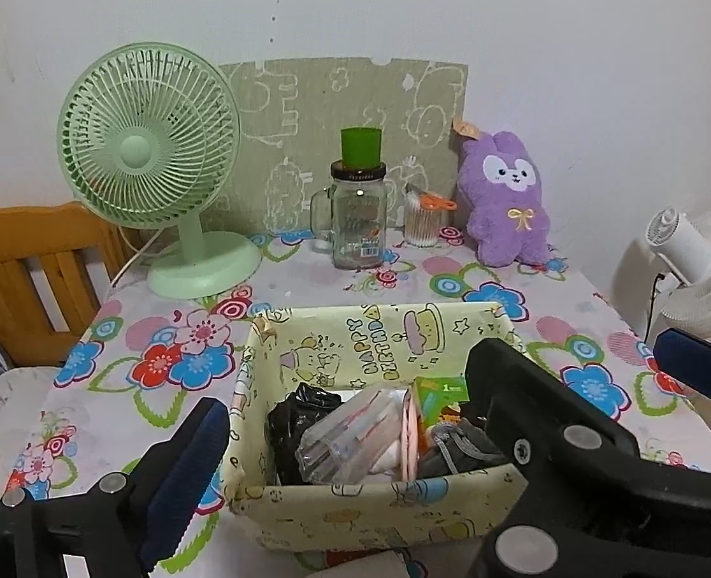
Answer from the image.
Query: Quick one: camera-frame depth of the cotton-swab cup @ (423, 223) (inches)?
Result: 22.9 inches
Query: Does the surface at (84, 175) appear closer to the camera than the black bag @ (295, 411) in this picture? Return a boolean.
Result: false
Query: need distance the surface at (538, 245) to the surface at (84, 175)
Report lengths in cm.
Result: 60.6 centimeters
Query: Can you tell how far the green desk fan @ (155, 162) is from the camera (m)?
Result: 0.348 meters
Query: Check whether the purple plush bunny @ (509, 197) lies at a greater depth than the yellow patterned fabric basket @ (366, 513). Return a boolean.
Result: true
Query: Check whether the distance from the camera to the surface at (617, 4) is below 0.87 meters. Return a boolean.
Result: true
